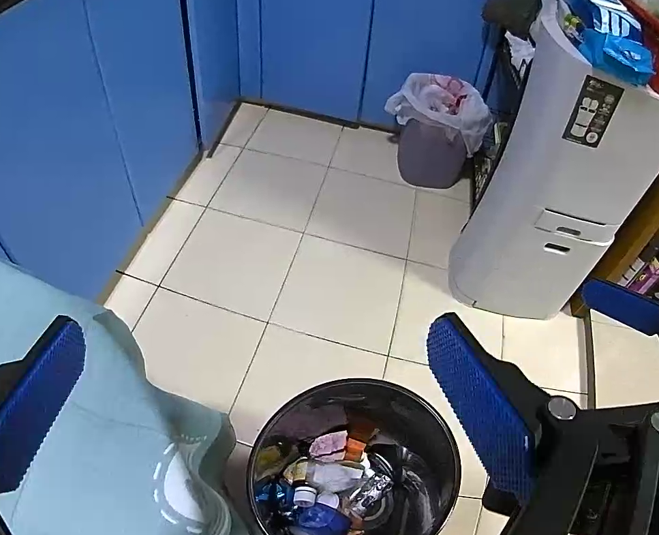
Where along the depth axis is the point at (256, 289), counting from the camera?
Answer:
Approximately 1052 millimeters.
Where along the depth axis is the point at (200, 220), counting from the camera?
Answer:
Approximately 1165 millimeters.
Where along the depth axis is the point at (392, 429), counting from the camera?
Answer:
Approximately 554 millimeters.
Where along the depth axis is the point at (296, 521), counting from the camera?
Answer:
Approximately 522 millimeters.
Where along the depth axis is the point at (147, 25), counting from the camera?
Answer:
Approximately 770 millimeters.
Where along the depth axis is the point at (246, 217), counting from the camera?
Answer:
Approximately 1190 millimeters.
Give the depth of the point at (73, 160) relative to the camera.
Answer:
Approximately 690 millimeters.
